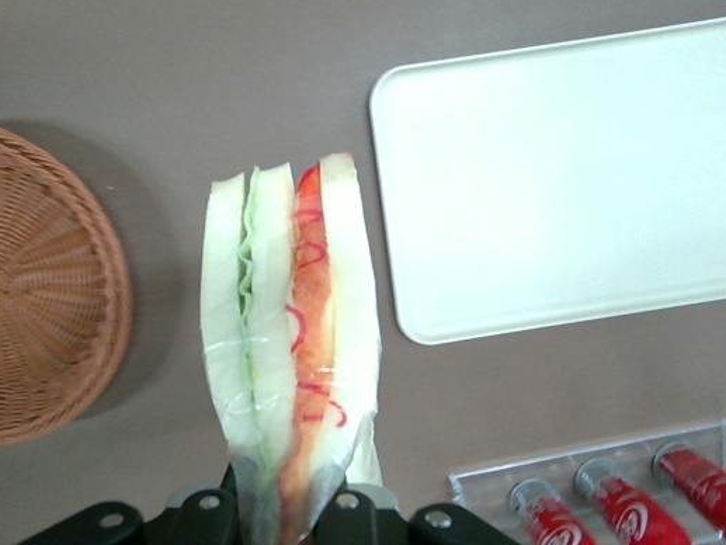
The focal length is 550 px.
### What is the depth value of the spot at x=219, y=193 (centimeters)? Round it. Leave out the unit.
16

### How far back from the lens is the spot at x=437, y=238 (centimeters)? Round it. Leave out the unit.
53

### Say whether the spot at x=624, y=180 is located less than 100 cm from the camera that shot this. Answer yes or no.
yes

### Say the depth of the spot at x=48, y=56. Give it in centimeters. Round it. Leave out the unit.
47

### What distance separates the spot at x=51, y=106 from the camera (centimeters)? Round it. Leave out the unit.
48

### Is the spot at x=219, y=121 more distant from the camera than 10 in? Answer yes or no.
yes

